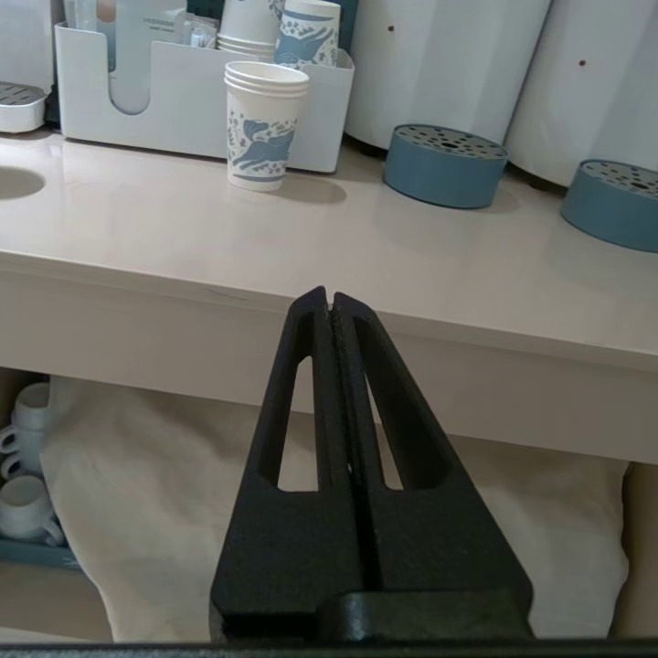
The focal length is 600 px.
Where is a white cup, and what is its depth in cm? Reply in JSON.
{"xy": [24, 522], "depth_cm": 71.6}
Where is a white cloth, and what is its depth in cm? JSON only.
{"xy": [145, 449], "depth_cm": 68.8}
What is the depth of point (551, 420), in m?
0.44
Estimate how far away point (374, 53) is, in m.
0.64
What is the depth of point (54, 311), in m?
0.42
